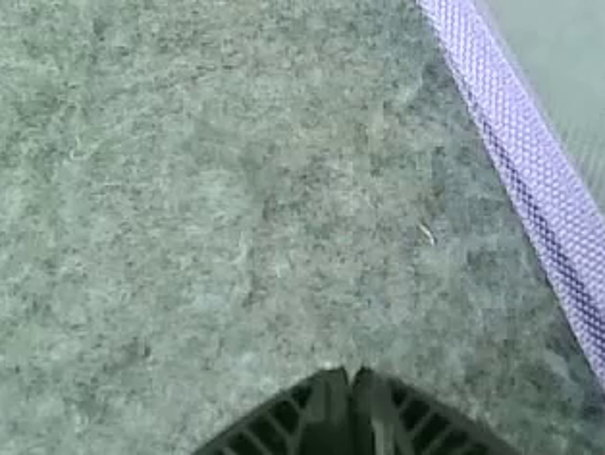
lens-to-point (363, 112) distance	7.0 in
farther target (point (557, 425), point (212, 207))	point (212, 207)
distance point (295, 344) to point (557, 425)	2.0 in
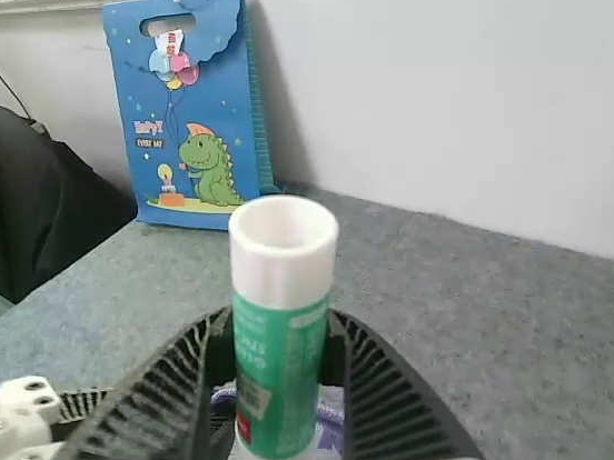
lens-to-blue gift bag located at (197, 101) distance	22.7 in
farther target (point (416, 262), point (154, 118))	point (154, 118)
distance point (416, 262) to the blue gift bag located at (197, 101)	12.0 in
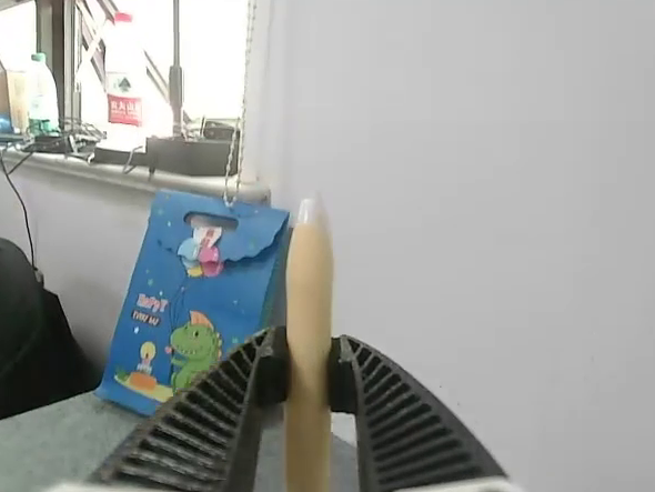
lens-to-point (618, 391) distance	15.0 in
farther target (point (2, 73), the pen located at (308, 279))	point (2, 73)
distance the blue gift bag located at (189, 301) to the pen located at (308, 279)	19.5 in
